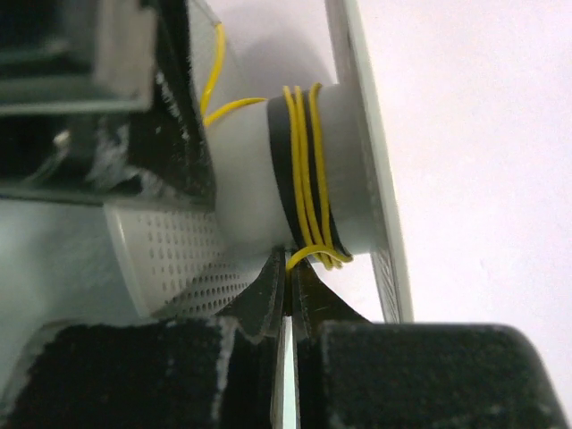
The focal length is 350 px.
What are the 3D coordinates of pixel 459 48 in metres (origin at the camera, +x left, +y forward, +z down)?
(-0.113, 0.230, -0.112)

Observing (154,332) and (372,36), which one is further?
(372,36)

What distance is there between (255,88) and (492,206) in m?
0.20

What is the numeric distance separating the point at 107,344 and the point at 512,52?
280mm

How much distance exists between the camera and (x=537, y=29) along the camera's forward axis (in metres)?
0.22

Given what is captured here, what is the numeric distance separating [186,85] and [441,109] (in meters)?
0.21

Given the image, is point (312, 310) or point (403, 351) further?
point (312, 310)

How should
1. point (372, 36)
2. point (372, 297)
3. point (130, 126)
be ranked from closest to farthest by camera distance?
point (130, 126) < point (372, 36) < point (372, 297)

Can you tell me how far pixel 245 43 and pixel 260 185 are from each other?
0.15 meters

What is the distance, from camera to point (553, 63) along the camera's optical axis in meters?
0.23

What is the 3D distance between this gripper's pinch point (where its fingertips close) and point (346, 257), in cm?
2.7

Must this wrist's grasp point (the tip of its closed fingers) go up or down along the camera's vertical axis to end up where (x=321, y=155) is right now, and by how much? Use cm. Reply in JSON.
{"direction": "up", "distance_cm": 4.1}

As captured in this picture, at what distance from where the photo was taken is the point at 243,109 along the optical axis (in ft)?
0.53

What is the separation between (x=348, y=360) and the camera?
32mm

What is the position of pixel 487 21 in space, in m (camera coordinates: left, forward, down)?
(-0.127, 0.221, -0.125)

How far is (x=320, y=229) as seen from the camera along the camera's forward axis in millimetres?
147

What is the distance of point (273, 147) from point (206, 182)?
36 mm

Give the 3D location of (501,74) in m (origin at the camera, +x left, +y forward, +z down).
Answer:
(-0.142, 0.232, -0.096)

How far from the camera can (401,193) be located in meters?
0.28

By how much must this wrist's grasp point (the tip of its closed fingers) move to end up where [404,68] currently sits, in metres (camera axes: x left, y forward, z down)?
(-0.080, 0.090, -0.119)

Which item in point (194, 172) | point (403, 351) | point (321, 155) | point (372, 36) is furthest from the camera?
point (372, 36)

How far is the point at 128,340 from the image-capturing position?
1.31 inches

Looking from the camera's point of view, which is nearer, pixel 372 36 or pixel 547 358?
pixel 372 36

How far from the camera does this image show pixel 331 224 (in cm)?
14.6

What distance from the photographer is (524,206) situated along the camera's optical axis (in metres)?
0.27

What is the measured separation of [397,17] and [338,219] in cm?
16.4

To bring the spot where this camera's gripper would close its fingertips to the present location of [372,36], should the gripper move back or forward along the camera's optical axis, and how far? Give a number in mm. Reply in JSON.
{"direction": "forward", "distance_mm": 85}
